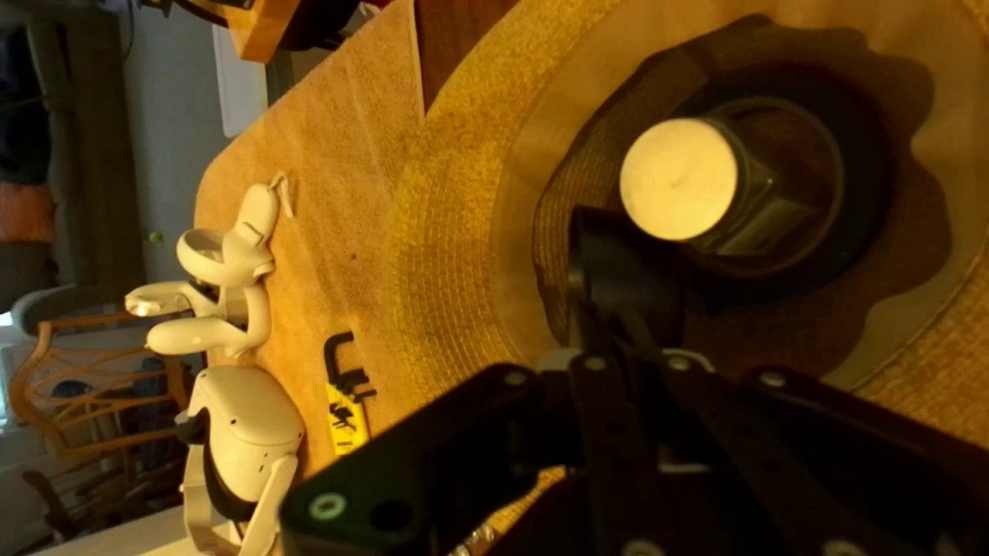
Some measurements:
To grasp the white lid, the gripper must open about 41 mm.
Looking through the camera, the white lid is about 197 mm away.
